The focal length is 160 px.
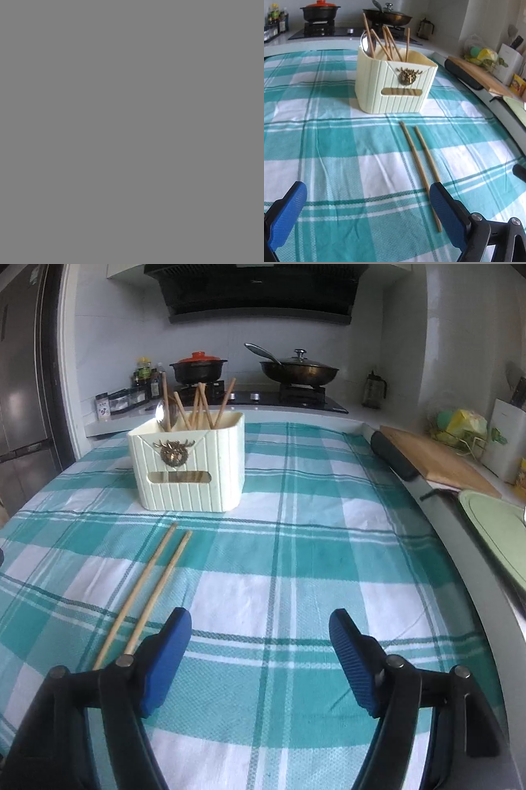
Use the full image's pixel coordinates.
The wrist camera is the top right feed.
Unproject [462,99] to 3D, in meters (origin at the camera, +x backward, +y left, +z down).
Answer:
(-0.521, -0.244, -0.113)

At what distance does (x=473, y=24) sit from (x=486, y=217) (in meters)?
1.11

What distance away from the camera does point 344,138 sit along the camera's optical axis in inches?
10.82

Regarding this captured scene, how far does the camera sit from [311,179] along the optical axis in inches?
7.89

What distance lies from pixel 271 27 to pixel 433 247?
1146mm

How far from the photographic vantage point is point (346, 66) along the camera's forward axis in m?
0.51

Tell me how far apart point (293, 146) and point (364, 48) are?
0.26 metres

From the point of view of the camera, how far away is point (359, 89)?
1.138 feet

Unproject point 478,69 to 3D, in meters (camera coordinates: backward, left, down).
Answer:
(-0.710, -0.458, -0.325)

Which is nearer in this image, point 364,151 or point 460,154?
point 364,151

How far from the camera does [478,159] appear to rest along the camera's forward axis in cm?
32.3

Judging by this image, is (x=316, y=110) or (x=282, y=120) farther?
(x=316, y=110)

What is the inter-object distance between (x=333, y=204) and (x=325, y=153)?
9.0 centimetres

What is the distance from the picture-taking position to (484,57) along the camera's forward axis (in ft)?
2.53

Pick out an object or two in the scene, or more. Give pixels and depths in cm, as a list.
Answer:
- teal checked tablecloth (317, 149): 24.1 cm
- metal spoon (365, 42): 32.5 cm
- cream ribbed utensil holder (394, 83): 30.5 cm

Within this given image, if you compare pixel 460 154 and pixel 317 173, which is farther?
pixel 460 154

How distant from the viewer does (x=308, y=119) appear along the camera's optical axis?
0.28 meters

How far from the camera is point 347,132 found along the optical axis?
0.29m
